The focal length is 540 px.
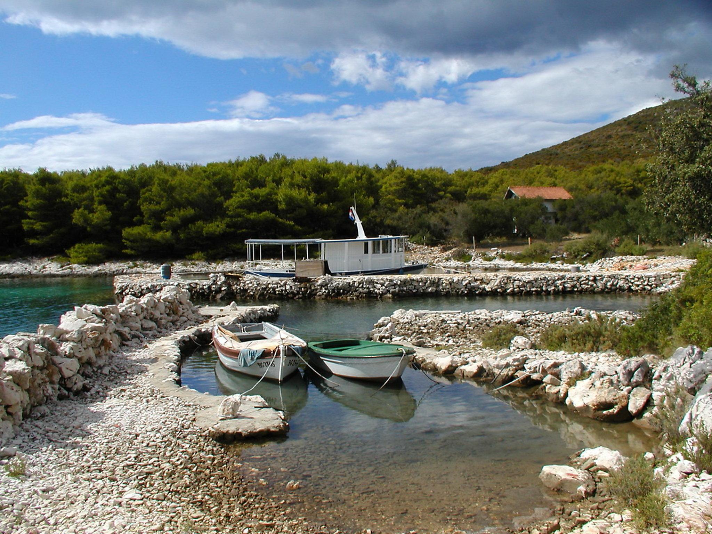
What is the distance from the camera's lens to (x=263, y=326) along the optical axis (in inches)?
565

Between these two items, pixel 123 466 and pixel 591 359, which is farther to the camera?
pixel 591 359

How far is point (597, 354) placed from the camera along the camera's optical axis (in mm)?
10859

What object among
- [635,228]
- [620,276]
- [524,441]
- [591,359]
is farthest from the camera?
[635,228]

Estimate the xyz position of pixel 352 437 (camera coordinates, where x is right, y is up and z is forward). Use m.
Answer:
(-0.06, -2.60, 8.17)

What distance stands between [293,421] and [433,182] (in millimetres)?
48684

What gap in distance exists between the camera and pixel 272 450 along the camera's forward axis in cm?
746

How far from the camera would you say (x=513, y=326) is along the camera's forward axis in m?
14.6

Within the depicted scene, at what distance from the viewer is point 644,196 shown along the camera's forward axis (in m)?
16.9

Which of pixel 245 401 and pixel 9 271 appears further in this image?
pixel 9 271

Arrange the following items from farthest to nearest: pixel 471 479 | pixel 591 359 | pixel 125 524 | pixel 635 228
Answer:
pixel 635 228
pixel 591 359
pixel 471 479
pixel 125 524

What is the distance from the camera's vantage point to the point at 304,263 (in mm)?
27406

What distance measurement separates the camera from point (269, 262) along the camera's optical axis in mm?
28672

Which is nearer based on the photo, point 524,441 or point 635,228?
point 524,441

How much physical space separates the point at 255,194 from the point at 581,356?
114 feet

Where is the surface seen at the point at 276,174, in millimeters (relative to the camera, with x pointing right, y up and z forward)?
(-6952, 8073, 46688)

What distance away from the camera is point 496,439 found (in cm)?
792

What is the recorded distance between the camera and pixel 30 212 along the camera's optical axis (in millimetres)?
44688

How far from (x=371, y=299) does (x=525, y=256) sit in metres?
13.7

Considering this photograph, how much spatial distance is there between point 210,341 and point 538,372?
952 centimetres

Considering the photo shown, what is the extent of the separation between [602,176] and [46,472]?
198 feet

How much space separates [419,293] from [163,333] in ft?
43.8

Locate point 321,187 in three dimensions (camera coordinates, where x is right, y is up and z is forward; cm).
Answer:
(-283, 654, 4391)
